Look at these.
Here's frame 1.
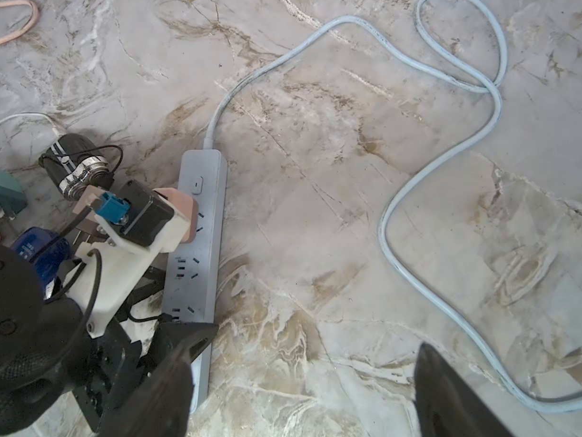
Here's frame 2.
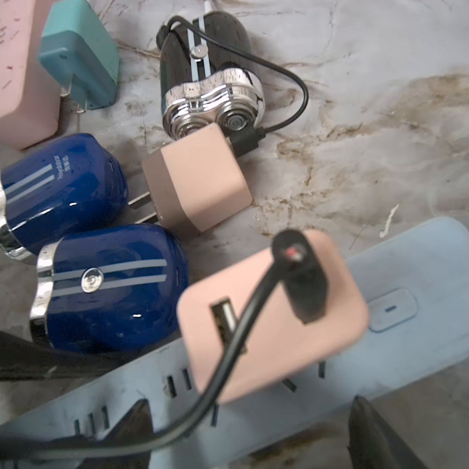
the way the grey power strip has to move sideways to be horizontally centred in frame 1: right.
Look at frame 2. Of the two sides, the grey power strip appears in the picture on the right.
